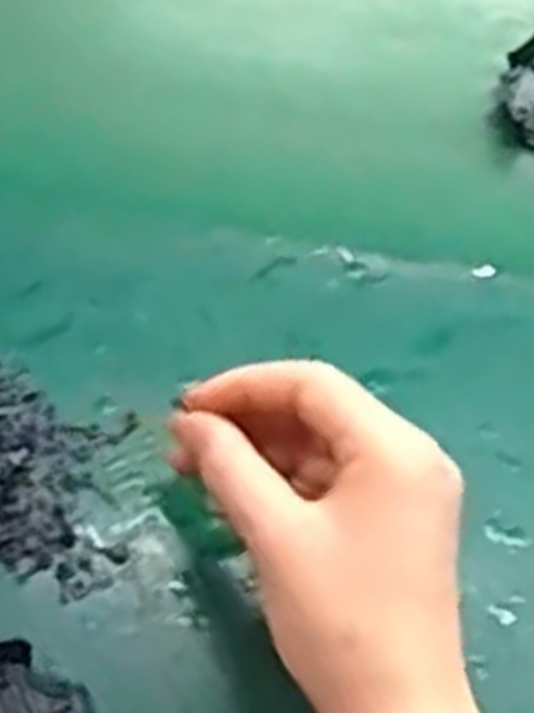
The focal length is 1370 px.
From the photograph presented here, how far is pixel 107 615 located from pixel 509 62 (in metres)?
0.301

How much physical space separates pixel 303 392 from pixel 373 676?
0.295 ft

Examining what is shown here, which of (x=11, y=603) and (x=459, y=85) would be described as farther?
(x=459, y=85)

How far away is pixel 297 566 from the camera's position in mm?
406

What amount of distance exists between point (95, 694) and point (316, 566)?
103 millimetres

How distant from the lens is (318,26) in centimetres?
60.6

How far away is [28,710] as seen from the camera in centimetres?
44.3

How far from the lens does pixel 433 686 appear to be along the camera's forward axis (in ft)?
1.291

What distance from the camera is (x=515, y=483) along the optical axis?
51.0 cm

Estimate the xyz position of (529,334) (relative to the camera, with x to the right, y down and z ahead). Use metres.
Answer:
(0.104, -0.009, 0.544)

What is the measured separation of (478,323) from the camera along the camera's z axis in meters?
0.541

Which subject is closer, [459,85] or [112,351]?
[112,351]

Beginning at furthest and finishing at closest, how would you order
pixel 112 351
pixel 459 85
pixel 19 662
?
pixel 459 85, pixel 112 351, pixel 19 662

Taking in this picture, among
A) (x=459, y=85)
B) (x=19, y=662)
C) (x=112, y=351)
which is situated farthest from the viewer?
(x=459, y=85)

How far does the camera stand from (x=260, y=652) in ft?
1.560

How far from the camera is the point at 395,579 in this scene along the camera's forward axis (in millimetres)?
402

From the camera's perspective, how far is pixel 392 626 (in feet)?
1.306

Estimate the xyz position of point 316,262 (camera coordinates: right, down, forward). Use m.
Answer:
(0.020, -0.037, 0.540)

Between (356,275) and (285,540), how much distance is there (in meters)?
0.160

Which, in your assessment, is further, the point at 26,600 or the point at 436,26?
the point at 436,26

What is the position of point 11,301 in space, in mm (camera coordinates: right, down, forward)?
(-96, -21, 518)

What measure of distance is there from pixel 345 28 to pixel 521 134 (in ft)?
0.300

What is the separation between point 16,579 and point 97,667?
1.62 inches
